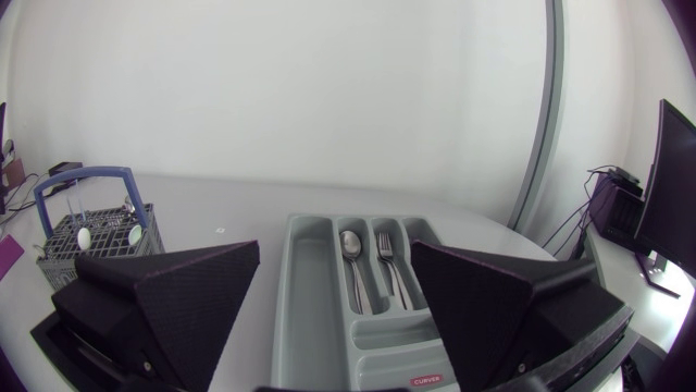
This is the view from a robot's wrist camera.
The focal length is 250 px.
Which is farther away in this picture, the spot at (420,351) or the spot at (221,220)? The spot at (221,220).
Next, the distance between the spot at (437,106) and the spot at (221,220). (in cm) 66.5 cm.
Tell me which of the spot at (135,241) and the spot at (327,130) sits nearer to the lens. The spot at (135,241).
